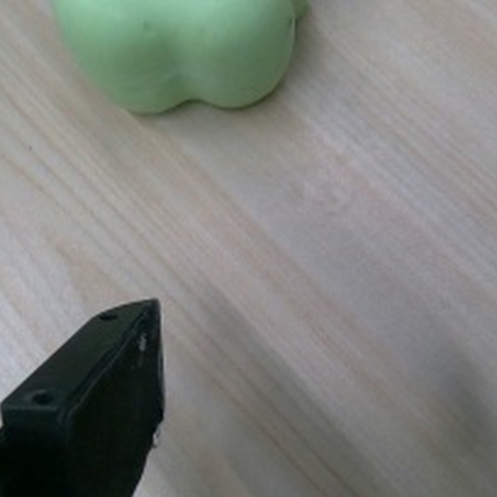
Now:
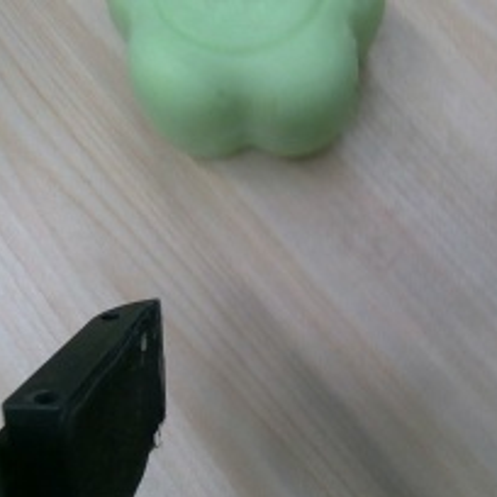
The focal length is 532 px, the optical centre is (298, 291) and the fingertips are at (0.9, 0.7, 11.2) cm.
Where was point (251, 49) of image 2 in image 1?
out of view
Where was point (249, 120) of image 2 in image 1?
[181, 59]
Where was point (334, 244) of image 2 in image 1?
[285, 193]
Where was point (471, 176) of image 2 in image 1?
[423, 118]
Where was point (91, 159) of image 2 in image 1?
[33, 126]
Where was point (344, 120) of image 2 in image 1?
[284, 63]
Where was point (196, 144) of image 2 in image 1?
[133, 95]
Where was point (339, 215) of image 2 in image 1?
[288, 164]
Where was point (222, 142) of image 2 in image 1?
[159, 88]
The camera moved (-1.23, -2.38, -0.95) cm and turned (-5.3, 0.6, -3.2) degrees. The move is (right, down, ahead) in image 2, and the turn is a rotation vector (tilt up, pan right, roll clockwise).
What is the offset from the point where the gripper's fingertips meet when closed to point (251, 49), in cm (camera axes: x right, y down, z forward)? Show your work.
In image 1: out of view, so can't triangulate
Estimated depth ≈ 10.9 cm
Right of the camera = (x − centre x) × depth / focal length = (251 − 298) × 10.9 / 532 = -1.0 cm
Down from the camera = (y − centre y) × depth / focal length = (49 − 291) × 10.9 / 532 = -5.0 cm
Offset = (right, down, depth) − fingertips = (-1.0, -5.0, 10.9) − (0.9, 0.7, 11.2) = (-1.9, -5.7, -0.3) cm
Would closing now pinch that exact spot? no
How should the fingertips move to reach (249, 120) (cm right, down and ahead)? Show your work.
In image 1: (181, 59)
Lens distortion: small
Without the rotation = (181, 59) rotated by (5.3, -0.6, 3.2) degrees = (185, -10)
Parallax in y = -10 − 120 = -130 px
Pixels from centre = -10 − 291 = -301 px
Depth = (focal length × move down − pixels from centre × move ahead) / parallax = (532 × (-2.38) − (-301) × (-0.95)) / (-130) = (-1266.16 − 285.95) / (-130) = -1552.11 / (-130) = 11.9 cm
Right of the camera = (x − centre x) × depth / focal length = (249 − 298) × 11.9 / 532 = -1.1 cm
Down from the camera = (y − centre y) × depth / focal length = (120 − 291) × 11.9 / 532 = -3.8 cm
Offset = (right, down, depth) − fingertips = (-1.1, -3.8, 11.9) − (0.9, 0.7, 11.2) = (-2.0, -4.5, 0.7) cm
Would closing now pinch that exact spot? no
